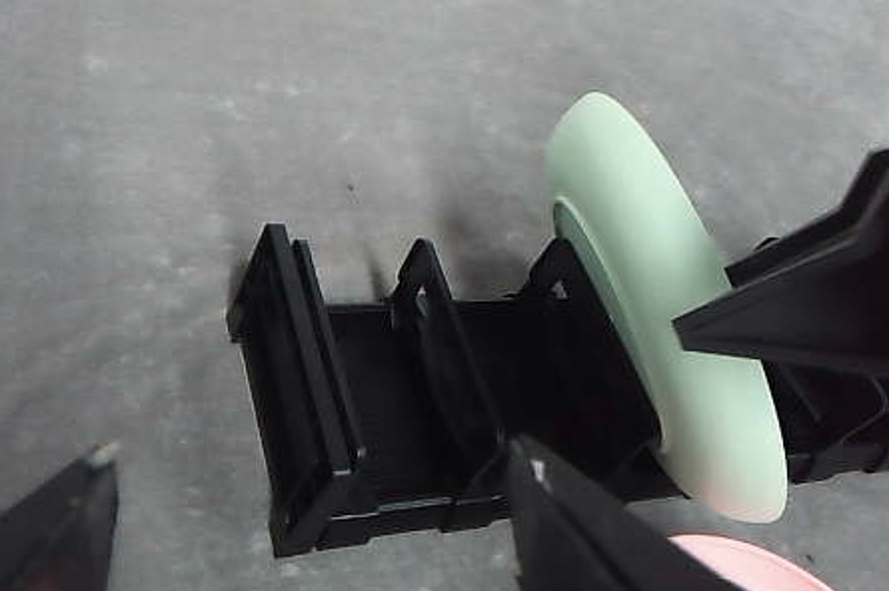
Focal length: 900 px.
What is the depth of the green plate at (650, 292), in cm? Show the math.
Real size ≈ 18.4 cm
Edges: (574, 104), (764, 522)
Size in the image = √((764 − 574)² + (522 − 104)²) = 459 px
Depth = focal length × real size ÷ size in the image = 900 × 18.4 ÷ 459 = 36.1 cm
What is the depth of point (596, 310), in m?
0.422
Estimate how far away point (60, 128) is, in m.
0.502
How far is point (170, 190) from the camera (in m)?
0.497
